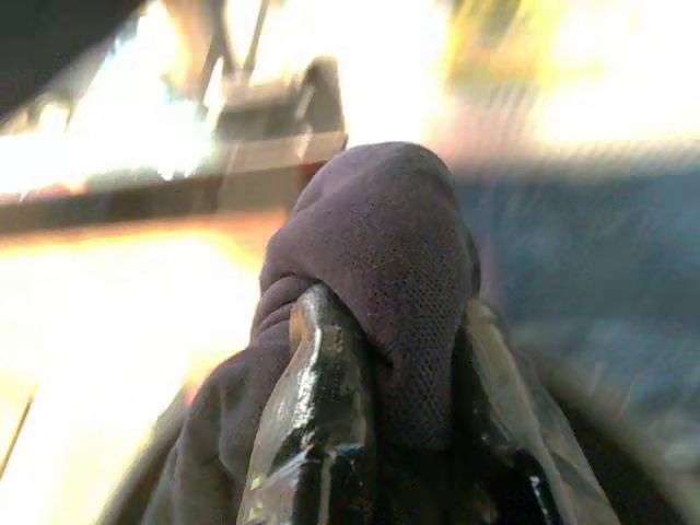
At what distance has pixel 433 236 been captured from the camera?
0.248ft

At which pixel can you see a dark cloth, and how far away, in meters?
(372,219), 0.078 meters

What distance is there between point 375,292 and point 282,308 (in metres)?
0.031

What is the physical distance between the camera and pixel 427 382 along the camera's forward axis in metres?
0.064

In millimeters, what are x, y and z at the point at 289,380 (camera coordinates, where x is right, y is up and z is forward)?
(-9, -17, 65)

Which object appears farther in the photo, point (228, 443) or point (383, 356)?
point (228, 443)

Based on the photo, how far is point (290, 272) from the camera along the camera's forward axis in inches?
3.76

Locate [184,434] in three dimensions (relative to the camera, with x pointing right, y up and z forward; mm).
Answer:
(-42, -43, 110)

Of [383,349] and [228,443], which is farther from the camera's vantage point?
[228,443]

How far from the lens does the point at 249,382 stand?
0.304ft

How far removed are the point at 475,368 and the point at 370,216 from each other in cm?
3.2

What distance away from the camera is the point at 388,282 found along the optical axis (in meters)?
0.069

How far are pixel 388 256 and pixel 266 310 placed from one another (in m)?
0.042

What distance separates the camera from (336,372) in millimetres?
64

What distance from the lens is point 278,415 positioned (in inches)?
2.40

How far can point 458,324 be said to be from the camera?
0.229 feet
